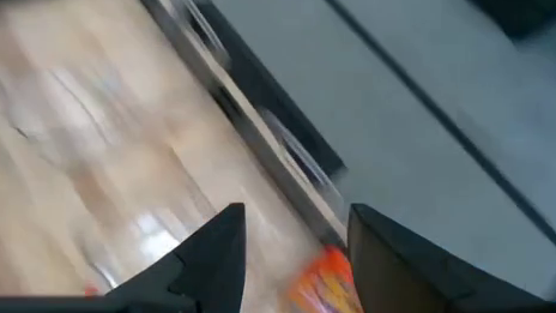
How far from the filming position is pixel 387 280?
0.079m

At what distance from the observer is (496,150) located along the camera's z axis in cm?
181.4

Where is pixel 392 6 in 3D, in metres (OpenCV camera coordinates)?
(0.601, -0.790, 2.050)

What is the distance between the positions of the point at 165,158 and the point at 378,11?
1.792m

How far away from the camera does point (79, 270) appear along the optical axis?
17.03 inches

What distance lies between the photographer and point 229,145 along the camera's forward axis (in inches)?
21.92

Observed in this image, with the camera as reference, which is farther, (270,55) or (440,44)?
(440,44)

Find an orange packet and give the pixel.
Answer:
(330, 295)

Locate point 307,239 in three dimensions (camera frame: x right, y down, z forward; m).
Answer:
(0.039, 0.113, 0.531)

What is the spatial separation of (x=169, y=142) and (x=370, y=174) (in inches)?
46.01

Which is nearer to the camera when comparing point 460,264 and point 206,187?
point 460,264

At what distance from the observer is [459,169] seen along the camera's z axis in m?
1.714

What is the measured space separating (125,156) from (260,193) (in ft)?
0.619

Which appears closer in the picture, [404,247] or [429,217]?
[404,247]

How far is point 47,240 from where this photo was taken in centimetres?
43.4

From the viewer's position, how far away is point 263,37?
1.712 metres

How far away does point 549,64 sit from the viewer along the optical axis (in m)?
2.205

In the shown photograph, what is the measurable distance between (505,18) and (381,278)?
2.551m
